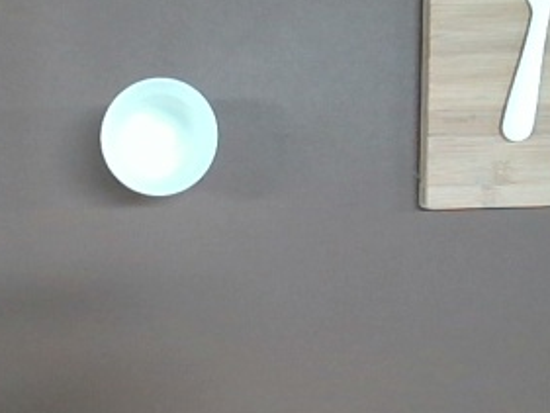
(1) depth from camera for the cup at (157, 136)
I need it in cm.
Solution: 52.6
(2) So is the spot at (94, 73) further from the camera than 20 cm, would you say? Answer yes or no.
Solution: yes
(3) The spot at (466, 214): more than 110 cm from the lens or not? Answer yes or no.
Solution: no
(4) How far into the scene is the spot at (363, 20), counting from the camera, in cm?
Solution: 60.1
